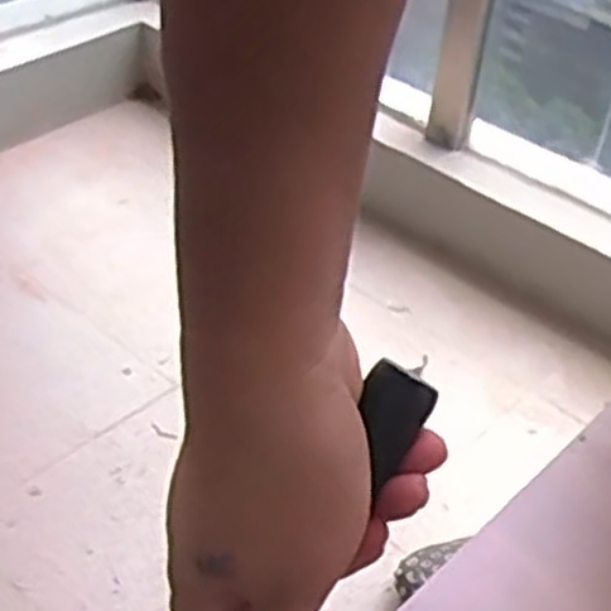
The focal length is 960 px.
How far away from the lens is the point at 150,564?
92.7cm

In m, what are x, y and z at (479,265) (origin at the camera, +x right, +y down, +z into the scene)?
(0.214, -0.047, 1.208)

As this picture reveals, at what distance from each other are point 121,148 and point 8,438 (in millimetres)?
630

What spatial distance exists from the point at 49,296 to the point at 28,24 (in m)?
0.47

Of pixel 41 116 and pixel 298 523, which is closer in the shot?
pixel 298 523

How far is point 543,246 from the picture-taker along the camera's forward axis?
3.983 feet

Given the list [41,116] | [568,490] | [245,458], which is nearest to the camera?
[245,458]

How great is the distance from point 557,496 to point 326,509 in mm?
279

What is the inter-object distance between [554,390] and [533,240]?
0.645ft

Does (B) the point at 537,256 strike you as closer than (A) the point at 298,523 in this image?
No

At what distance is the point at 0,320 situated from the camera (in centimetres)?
115.5

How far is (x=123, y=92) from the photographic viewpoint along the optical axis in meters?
1.57

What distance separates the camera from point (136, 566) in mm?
923

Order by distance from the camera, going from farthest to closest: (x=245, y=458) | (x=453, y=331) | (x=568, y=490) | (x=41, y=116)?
1. (x=41, y=116)
2. (x=453, y=331)
3. (x=568, y=490)
4. (x=245, y=458)

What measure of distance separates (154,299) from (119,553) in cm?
40.8

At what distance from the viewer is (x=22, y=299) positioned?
119.6 cm

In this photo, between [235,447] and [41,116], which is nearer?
[235,447]

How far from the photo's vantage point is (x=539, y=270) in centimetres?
120.6

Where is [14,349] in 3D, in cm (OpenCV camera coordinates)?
(-33.9, 5.2, 112.2)

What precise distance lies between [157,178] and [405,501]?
122.4 cm

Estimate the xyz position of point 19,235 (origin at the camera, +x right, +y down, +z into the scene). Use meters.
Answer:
(-0.376, -0.090, 1.282)

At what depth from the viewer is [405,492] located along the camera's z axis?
0.33 meters

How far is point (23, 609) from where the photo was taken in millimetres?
858
